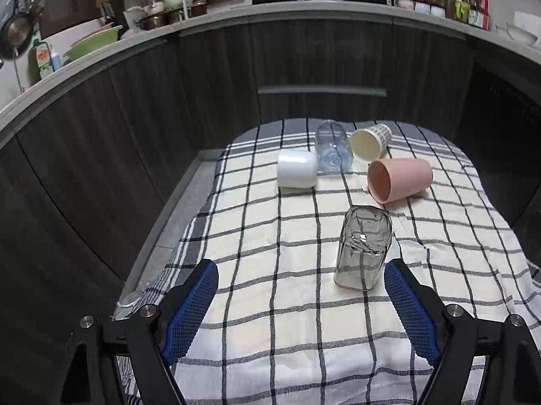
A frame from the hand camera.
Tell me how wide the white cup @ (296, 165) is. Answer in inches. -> Around 2.5in
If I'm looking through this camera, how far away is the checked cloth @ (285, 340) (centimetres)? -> Around 24.0cm
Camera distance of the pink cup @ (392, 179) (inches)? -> Around 13.7in
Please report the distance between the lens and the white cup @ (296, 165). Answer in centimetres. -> Around 38.7cm
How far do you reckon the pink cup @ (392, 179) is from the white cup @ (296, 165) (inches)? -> Around 6.1in
